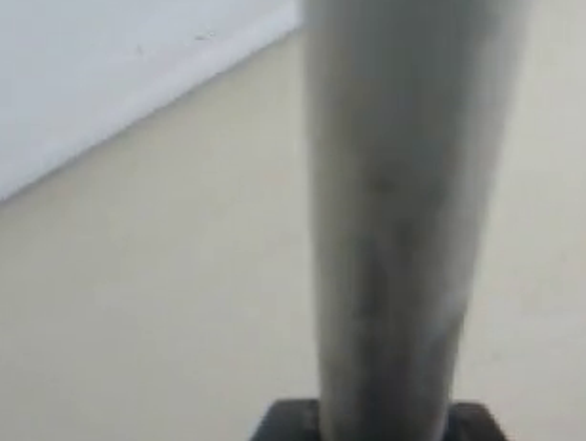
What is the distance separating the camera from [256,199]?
282 mm

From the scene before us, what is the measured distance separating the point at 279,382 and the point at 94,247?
0.067m

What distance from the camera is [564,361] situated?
29.6cm

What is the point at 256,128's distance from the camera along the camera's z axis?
0.283 meters

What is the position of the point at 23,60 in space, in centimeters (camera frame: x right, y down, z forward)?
(-7.5, -4.5, 27.2)

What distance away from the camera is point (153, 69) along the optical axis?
0.278 metres

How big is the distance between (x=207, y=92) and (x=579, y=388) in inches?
5.90

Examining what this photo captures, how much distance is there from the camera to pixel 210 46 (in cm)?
28.0

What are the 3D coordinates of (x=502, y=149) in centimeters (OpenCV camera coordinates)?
(6.6, -2.2, 29.3)

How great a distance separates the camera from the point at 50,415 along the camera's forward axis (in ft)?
0.890

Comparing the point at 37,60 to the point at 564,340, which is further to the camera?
the point at 564,340

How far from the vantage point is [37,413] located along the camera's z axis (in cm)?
27.1

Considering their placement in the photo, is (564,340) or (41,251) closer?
(41,251)

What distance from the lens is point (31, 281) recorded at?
0.272 m

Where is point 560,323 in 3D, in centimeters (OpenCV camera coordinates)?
(8.6, 3.3, 29.6)

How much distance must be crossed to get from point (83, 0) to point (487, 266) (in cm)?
14.5

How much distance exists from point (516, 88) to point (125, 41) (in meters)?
0.121

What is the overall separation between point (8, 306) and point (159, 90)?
74 mm

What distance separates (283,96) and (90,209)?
0.214ft

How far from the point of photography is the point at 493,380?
0.292 meters
